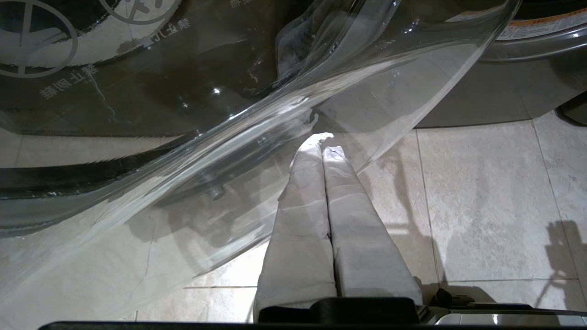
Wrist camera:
Q: Guess how far the spot at pixel (552, 42) is from the lens. In inches, please. Just the number.
A: 19.9
Q: Camera-to-spot at pixel (237, 314) range in inches? Just the number.
A: 25.5
Q: What's the distance from my viewpoint to the spot at pixel (445, 202) in inches? Just the number.
A: 29.0
Q: Is the spot at pixel (508, 129) nearer to the camera than the spot at pixel (572, 44), or the other way round?
A: spot at pixel (572, 44)
